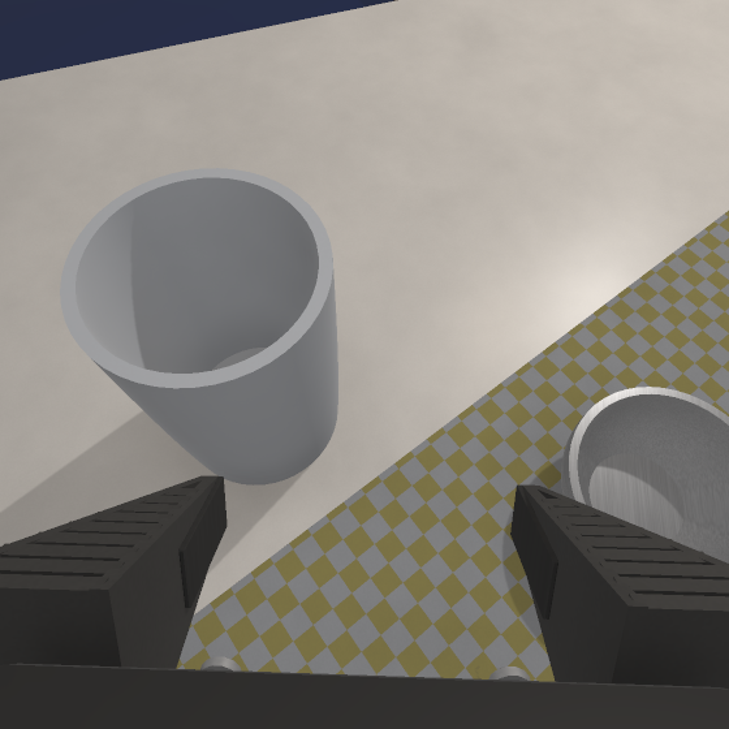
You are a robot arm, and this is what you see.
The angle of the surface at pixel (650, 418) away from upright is 29°.
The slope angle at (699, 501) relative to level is 38°.
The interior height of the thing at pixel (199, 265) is 11.4 cm.
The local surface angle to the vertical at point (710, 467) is 36°.
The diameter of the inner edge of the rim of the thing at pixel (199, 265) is 7.2 cm.
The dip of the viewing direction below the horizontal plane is 64°.
